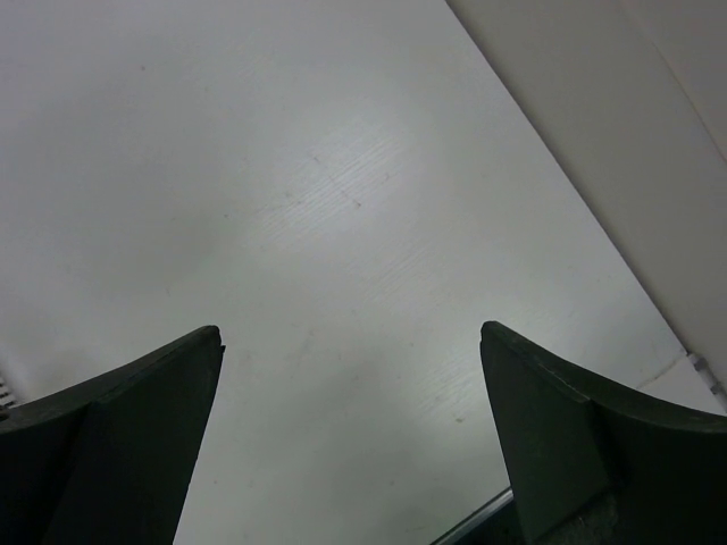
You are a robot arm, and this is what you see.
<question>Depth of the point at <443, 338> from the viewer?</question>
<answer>42.7cm</answer>
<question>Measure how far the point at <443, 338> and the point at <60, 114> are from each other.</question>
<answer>40.8cm</answer>
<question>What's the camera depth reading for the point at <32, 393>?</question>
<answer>41.2cm</answer>
